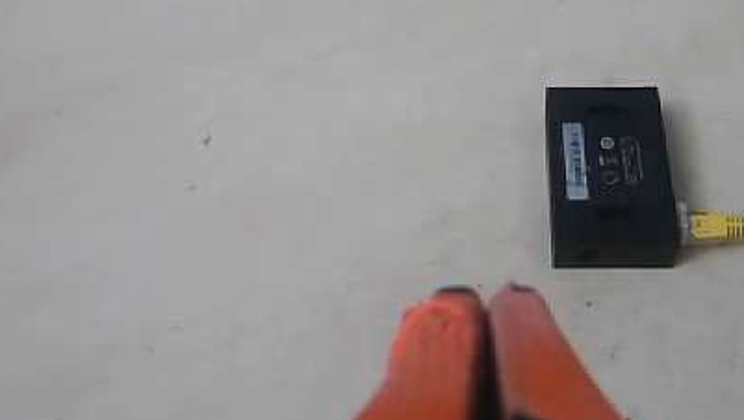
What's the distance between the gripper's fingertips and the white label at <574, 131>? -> Around 30.2 cm.
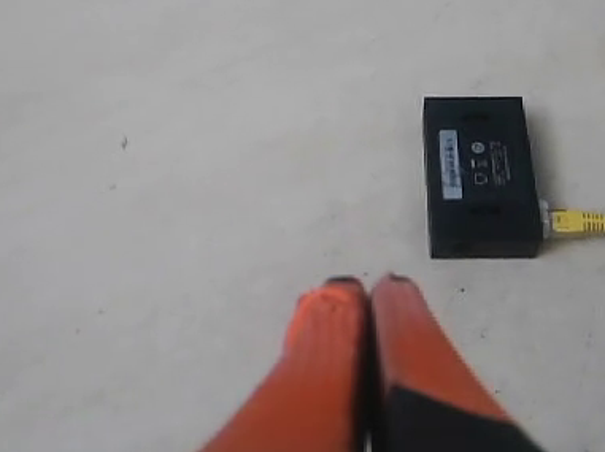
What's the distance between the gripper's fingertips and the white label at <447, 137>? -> Around 29.1 cm.
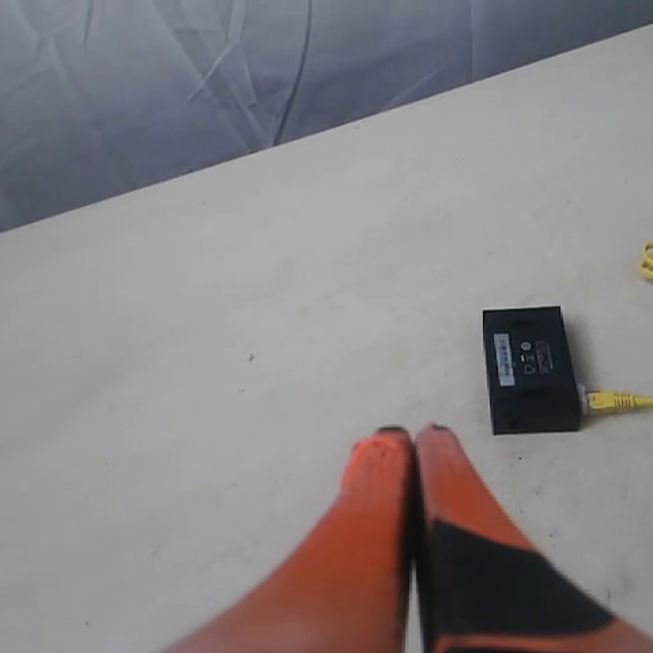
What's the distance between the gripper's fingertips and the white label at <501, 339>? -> Around 32.6 cm.
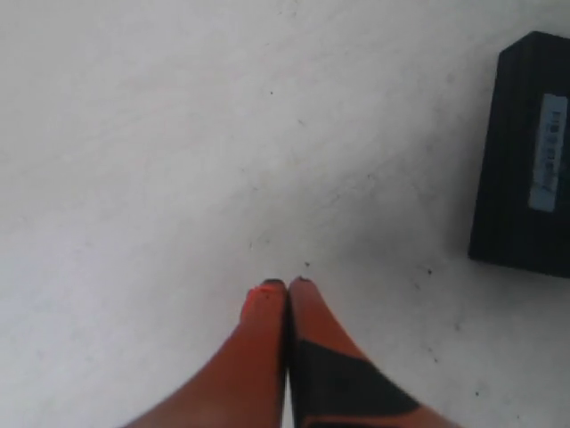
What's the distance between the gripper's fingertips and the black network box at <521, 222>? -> Around 8.4 cm.
